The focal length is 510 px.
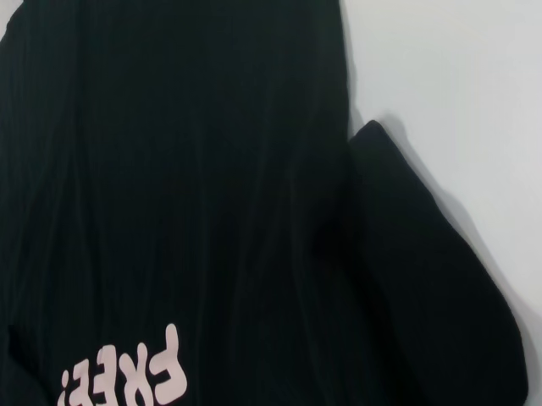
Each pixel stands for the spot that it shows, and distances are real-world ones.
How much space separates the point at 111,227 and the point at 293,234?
0.696ft

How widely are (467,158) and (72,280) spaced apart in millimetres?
354

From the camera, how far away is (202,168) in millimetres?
341

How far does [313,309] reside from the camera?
24.5 centimetres

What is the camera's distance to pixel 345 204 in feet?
0.824

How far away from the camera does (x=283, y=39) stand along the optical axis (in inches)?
12.05

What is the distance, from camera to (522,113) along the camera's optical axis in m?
0.207

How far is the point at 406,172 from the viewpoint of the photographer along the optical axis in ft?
0.771

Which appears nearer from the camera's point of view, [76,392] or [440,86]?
[440,86]

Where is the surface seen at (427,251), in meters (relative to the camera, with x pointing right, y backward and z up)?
(0.065, -0.222, -0.020)

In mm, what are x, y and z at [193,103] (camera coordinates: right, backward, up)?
(-58, -359, 71)

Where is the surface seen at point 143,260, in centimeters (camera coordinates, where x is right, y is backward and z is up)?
(-9.7, -37.6, -4.1)

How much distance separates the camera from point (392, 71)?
0.829ft

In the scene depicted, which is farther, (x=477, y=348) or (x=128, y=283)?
(x=128, y=283)

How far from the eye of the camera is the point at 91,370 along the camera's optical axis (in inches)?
15.83

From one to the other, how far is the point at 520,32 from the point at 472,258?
9.5 cm

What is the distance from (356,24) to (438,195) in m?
0.107

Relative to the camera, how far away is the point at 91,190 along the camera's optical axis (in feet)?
1.465

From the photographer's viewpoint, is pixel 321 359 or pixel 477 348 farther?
pixel 321 359

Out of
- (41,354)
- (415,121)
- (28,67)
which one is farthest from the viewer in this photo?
(28,67)

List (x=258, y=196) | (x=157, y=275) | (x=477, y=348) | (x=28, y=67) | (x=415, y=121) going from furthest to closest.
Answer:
(x=28, y=67), (x=157, y=275), (x=258, y=196), (x=415, y=121), (x=477, y=348)

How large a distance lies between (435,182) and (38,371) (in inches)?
16.00

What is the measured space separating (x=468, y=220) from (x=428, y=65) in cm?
7.6
